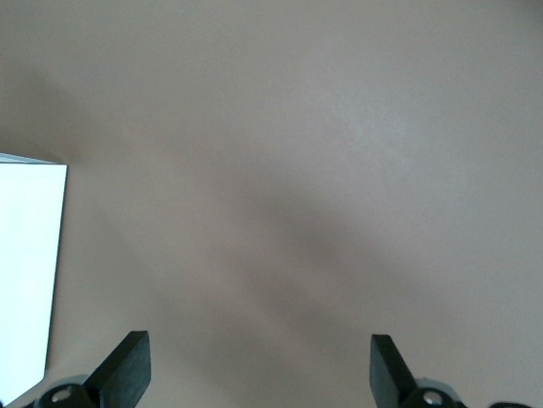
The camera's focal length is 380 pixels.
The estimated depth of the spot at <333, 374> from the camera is 523 millimetres.
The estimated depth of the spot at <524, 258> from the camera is 456 millimetres.
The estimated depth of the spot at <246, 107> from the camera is 513 millimetres.
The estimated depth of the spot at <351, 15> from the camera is 473 millimetres.
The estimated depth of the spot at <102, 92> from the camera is 556 millimetres.
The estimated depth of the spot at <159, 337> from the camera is 575 millimetres.
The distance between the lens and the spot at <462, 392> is 488 millimetres.
